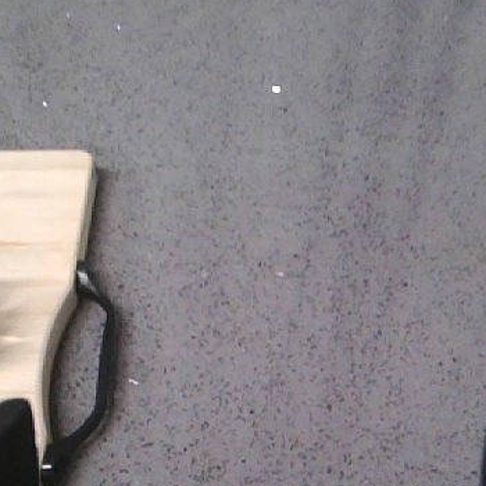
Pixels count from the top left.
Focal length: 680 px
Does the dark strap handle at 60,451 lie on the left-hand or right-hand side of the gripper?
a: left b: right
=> a
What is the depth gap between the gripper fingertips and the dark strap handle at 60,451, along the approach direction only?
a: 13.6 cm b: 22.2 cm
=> a
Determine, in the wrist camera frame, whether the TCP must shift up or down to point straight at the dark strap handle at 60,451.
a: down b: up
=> a
